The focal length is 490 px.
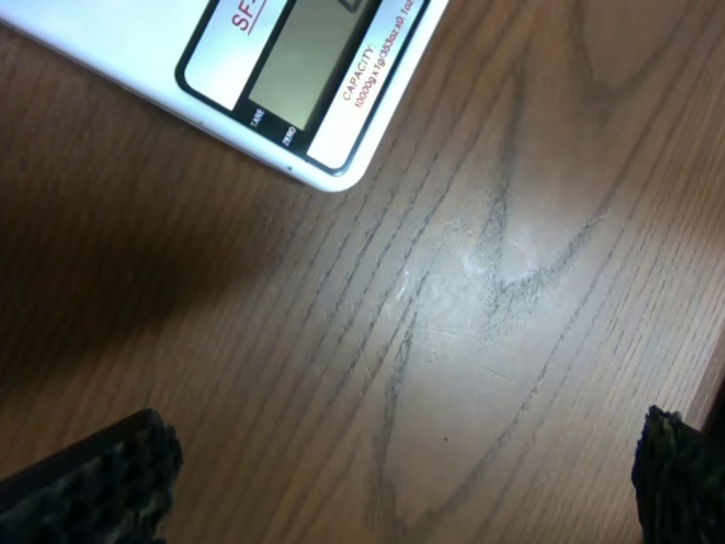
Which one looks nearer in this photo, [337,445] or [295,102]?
[295,102]

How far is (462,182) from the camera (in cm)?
19.1

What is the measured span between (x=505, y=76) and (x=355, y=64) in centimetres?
6.9

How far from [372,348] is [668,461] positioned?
11.8 centimetres

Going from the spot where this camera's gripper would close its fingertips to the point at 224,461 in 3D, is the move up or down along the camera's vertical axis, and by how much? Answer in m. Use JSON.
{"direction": "down", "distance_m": 0.034}

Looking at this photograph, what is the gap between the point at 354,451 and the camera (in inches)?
7.64

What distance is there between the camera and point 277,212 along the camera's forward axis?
0.564 feet

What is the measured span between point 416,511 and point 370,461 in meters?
0.034

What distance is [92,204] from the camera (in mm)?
155

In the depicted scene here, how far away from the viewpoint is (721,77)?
224 mm

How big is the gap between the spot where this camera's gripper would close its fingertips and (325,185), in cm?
9.2

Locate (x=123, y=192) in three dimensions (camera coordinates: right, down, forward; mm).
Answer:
(-73, -24, 157)

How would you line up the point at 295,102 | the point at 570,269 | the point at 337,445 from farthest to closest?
1. the point at 570,269
2. the point at 337,445
3. the point at 295,102

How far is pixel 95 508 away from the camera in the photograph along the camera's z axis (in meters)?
0.080

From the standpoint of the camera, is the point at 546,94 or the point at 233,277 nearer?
the point at 233,277

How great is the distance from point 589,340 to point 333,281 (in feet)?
0.422

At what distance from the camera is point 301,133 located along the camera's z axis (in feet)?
0.503

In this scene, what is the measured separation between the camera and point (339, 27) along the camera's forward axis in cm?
15.1

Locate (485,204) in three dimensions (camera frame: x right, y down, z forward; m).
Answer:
(0.050, -0.027, 0.196)

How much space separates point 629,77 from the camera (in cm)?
20.8

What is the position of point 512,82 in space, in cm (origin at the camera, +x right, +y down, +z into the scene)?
(6.0, -7.6, 19.1)

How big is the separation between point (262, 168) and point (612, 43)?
15.9 cm

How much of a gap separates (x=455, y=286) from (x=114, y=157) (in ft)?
0.415

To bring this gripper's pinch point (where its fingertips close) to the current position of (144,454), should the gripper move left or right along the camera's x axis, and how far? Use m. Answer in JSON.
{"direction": "left", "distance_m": 0.048}

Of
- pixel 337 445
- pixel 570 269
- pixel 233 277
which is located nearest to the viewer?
pixel 233 277

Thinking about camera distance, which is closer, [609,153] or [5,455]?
[5,455]

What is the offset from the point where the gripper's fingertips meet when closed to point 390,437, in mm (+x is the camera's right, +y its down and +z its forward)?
(3, 33, 103)
